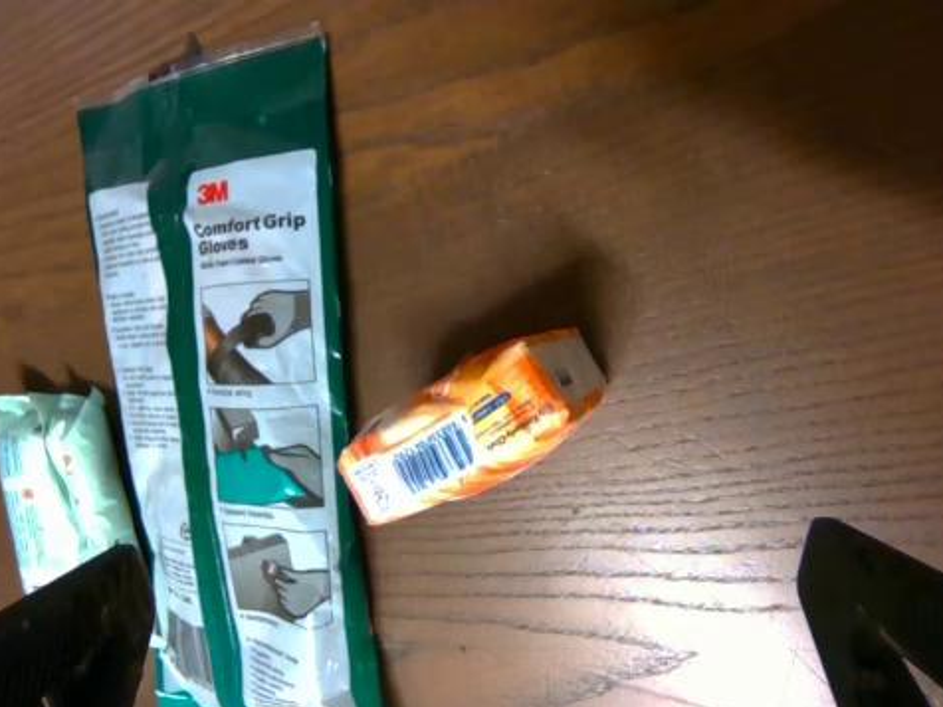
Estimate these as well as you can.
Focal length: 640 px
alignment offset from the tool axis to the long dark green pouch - 100 millimeters left, then 44 millimeters up
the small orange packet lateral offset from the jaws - 7 millimeters right
